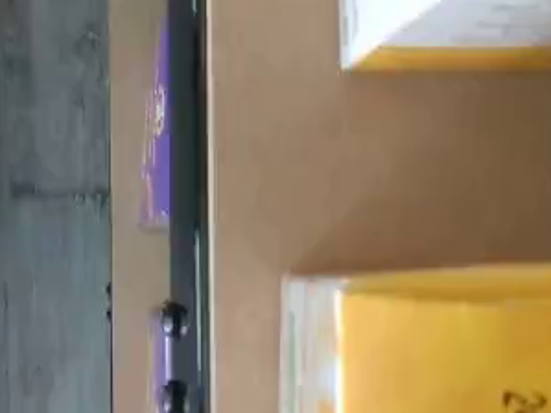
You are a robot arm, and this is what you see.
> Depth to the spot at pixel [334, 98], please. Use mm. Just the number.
248
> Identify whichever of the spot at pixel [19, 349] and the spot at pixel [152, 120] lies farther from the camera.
spot at pixel [19, 349]
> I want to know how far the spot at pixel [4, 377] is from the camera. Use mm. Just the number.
954
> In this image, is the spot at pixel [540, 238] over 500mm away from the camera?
No.
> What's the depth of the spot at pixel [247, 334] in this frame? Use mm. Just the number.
241
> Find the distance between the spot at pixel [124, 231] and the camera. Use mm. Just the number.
914
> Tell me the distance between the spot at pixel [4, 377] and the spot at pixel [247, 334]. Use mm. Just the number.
758
